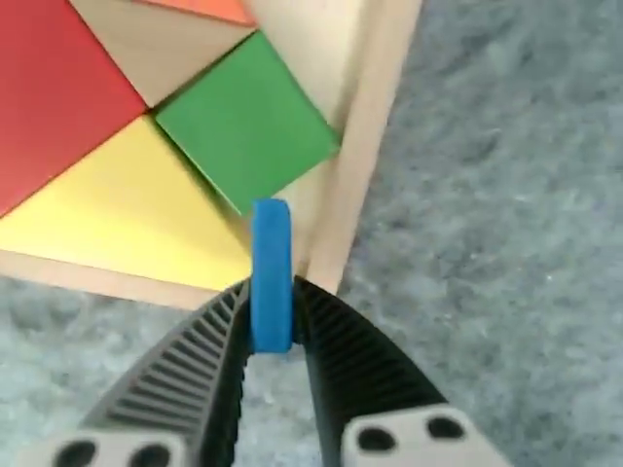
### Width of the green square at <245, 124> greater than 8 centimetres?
No.

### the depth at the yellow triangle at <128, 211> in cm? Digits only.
13.2

